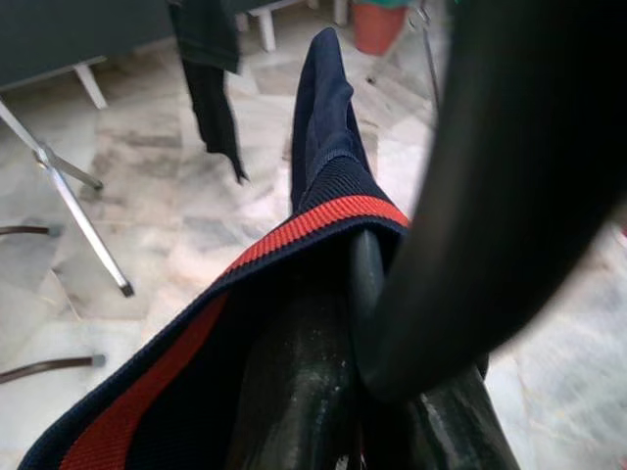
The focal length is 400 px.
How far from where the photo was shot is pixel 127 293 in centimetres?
91.6

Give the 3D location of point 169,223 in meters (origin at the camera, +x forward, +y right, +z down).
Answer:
(1.053, -0.396, -0.023)

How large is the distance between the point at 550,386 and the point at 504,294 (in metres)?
0.91

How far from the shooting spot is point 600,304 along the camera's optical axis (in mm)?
888

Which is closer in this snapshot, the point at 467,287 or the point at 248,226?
the point at 467,287

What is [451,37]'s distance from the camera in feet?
0.20

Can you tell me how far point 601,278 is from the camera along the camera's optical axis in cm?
92.5

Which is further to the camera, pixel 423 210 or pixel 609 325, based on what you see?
pixel 609 325

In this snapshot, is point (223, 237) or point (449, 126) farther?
point (223, 237)

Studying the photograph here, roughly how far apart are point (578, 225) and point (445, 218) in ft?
0.06

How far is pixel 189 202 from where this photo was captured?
1.10m

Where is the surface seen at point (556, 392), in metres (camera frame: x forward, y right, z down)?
(0.797, 0.483, 0.325)

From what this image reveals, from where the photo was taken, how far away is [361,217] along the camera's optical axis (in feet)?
0.25

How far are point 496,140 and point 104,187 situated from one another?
50.04 inches

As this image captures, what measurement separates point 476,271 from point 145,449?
0.07 metres

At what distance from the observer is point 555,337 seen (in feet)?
2.82

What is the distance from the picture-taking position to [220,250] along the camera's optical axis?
996mm

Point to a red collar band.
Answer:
(293,235)
